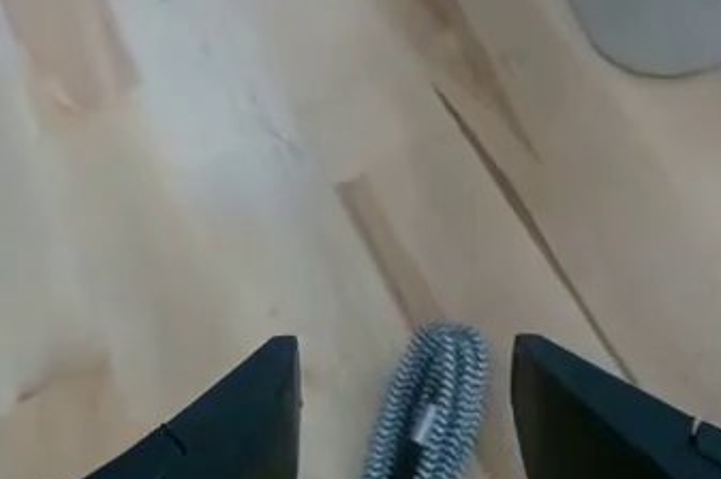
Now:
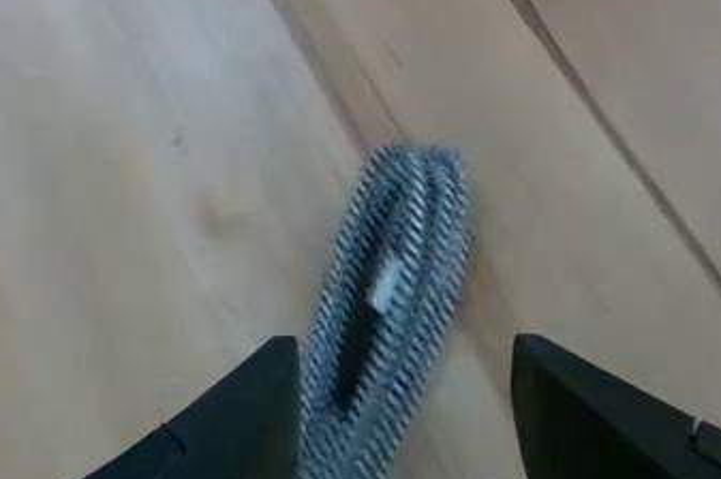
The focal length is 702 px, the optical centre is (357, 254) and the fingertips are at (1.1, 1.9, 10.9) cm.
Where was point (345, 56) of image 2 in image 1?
[398, 252]
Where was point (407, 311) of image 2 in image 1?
[440, 445]
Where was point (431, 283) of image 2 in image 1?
[457, 426]
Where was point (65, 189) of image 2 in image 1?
[180, 339]
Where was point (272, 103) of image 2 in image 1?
[343, 286]
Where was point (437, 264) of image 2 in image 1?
[462, 412]
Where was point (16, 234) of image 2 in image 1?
[140, 370]
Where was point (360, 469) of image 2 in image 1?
out of view
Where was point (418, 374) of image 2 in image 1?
out of view
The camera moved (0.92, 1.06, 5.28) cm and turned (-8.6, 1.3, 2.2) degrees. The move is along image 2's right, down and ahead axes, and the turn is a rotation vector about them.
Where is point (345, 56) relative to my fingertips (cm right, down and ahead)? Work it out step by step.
Same point in image 1: (398, 252)
Lens distortion: small
With the camera's turn undone = (398, 252) rotated by (8.6, -1.3, -2.2) degrees = (380, 145)
Disparity in y = 145 - 56 = 89 px
Pixels from centre = 145 - 254 = -109 px
Depth = (focal length * move down - pixels from centre * move ahead) / disparity = (702 * 1.06 - (-109) * 5.28) / 89 = (744.12 - (-575.52)) / 89 = 1319.64 / 89 = 14.8 cm
Right of the camera = (x - centre x) * depth / focal length = (345 - 357) * 14.8 / 702 = -0.3 cm
Down from the camera = (y - centre y) * depth / focal length = (56 - 254) * 14.8 / 702 = -4.2 cm
Offset = (right, down, depth) - fingertips = (-0.3, -4.2, 14.8) - (1.1, 1.9, 10.9) = (-1.4, -6.1, 3.9) cm
Between the fingers? no
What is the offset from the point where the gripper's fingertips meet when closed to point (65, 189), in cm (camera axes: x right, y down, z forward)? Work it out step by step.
Same point in image 1: (180, 339)
Lens distortion: small
With the camera's turn undone = (180, 339) rotated by (8.6, -1.3, -2.2) degrees = (166, 240)
Disparity in x = 166 - 65 = 101 px
Pixels from centre = 166 - 357 = -191 px
Depth = (focal length * move right - pixels from centre * move ahead) / disparity = (702 * 0.92 - (-191) * 5.28) / 101 = (645.84 - (-1008.48)) / 101 = 1654.32 / 101 = 16.4 cm
Right of the camera = (x - centre x) * depth / focal length = (65 - 357) * 16.4 / 702 = -6.8 cm
Down from the camera = (y - centre y) * depth / focal length = (189 - 254) * 16.4 / 702 = -1.5 cm
Offset = (right, down, depth) - fingertips = (-6.8, -1.5, 16.4) - (1.1, 1.9, 10.9) = (-7.9, -3.4, 5.5) cm
Between the fingers? no
